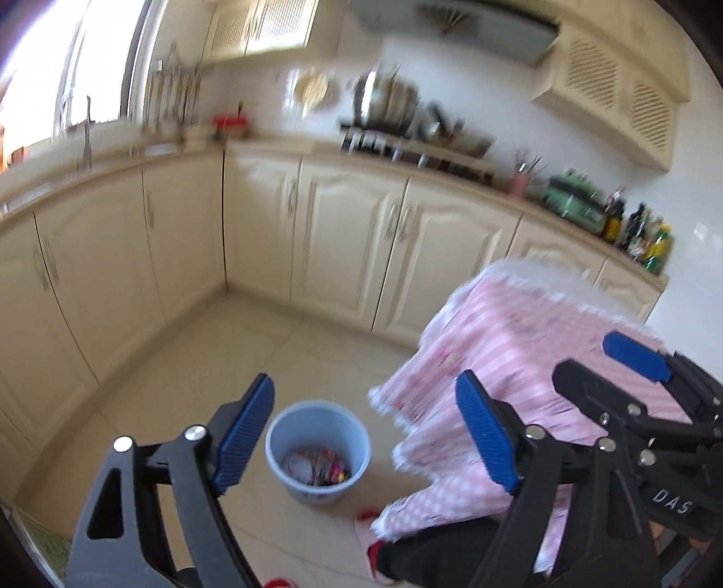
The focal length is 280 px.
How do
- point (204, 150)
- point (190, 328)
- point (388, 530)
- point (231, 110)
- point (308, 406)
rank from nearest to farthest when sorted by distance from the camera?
point (388, 530)
point (308, 406)
point (204, 150)
point (190, 328)
point (231, 110)

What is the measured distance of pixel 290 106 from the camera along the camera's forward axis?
1323 mm

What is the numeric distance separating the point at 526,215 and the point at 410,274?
0.483 metres

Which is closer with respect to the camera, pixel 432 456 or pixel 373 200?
pixel 432 456

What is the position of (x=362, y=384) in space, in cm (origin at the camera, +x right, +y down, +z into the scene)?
(-0.6, 32.6, 108.5)

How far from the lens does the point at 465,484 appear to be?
0.271m

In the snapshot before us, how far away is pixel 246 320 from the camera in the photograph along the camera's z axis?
1266 millimetres

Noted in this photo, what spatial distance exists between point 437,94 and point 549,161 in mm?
673

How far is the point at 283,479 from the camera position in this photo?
1.616ft

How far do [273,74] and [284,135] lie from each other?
446 millimetres

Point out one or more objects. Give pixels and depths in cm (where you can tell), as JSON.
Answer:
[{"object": "cream cabinets", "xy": [344, 244], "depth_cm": 106.2}, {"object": "pale blue bin", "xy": [317, 448], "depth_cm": 76.4}, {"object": "pink slipper", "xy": [368, 532]}, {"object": "pink checked cloth", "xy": [502, 362], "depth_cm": 27.3}, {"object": "tiled floor", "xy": [217, 362], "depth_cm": 101.5}]

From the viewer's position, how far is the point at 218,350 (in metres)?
1.070

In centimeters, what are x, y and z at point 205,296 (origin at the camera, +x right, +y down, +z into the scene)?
(-78.4, -3.5, 121.9)

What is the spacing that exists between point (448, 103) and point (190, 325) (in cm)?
168.9

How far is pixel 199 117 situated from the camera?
1221 millimetres

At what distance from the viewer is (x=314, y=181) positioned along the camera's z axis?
961 mm

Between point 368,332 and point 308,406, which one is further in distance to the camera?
point 368,332

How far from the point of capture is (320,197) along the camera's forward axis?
38.94 inches
